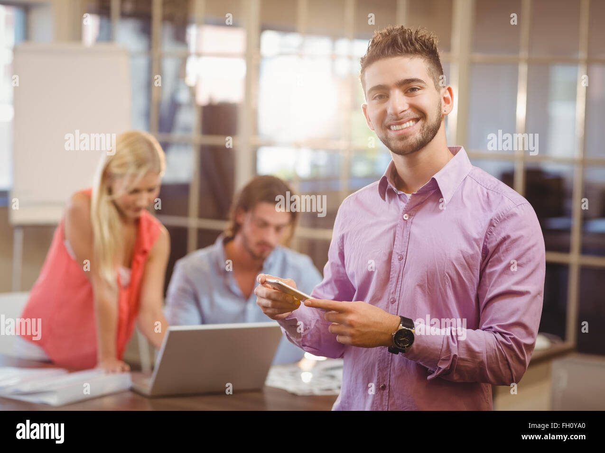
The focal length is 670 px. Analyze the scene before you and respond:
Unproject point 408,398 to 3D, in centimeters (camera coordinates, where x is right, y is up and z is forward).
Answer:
(24, -39, 150)

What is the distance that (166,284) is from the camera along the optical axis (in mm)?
4584

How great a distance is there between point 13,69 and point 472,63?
2752 mm

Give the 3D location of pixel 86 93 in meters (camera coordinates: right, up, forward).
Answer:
(-1.36, 0.84, 4.19)

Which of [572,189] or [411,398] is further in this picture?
[572,189]

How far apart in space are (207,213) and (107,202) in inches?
77.3

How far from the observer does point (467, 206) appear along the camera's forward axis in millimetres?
1443

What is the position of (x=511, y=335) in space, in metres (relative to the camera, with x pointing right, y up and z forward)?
(0.42, -0.22, 1.34)

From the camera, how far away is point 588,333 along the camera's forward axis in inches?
128

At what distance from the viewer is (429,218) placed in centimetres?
148

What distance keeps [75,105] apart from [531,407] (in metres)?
3.15

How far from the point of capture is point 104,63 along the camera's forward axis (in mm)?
4181

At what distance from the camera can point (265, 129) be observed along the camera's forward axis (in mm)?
4019

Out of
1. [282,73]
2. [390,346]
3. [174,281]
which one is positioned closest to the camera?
[390,346]

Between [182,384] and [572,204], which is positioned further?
[572,204]

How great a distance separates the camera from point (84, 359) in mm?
2543

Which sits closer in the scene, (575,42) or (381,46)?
(381,46)

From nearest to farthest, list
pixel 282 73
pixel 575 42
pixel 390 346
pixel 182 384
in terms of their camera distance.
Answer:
1. pixel 390 346
2. pixel 182 384
3. pixel 575 42
4. pixel 282 73

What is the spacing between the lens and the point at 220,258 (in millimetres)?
2716

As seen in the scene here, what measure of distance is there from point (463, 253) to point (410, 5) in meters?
2.41

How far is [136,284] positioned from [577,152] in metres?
2.18

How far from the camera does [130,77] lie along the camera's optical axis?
14.7ft

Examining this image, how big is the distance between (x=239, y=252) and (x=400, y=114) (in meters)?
1.39
